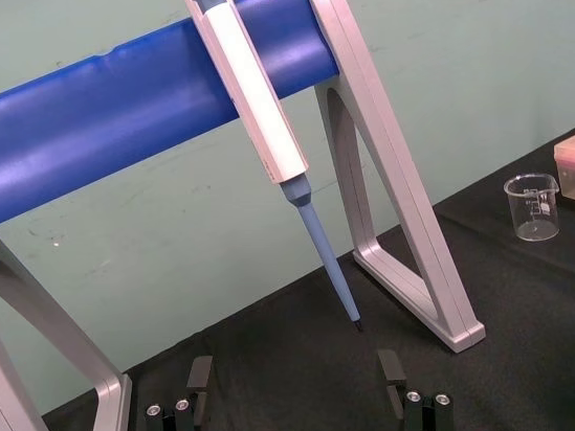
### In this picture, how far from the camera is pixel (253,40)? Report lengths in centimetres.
I'd say 25.4 centimetres.

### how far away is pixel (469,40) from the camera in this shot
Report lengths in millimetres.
Roughly 732 millimetres from the viewpoint.

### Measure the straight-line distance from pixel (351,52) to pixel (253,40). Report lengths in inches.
Straight line: 2.4 inches.

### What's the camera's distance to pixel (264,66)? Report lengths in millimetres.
Approximately 256 millimetres.

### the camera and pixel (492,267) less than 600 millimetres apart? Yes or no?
yes

